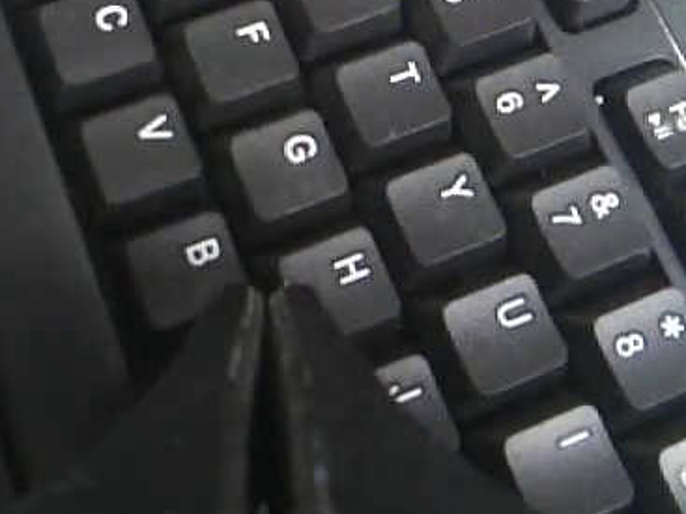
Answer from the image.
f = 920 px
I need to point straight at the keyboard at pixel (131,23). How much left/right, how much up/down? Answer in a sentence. Along its own axes, the gripper should go toward the keyboard by 1.9 cm to the left and 4.3 cm up.
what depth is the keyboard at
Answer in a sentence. The distance from the camera to the keyboard is 13.7 cm.
